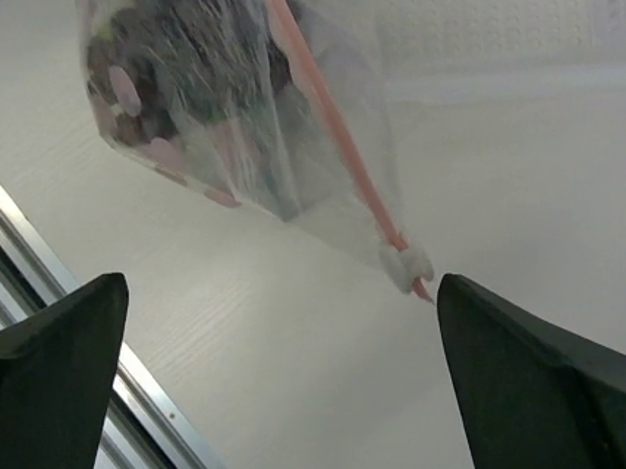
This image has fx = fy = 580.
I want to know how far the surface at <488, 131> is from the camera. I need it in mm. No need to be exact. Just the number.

439

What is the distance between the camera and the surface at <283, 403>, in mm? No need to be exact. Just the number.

443

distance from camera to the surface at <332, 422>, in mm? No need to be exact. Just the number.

446

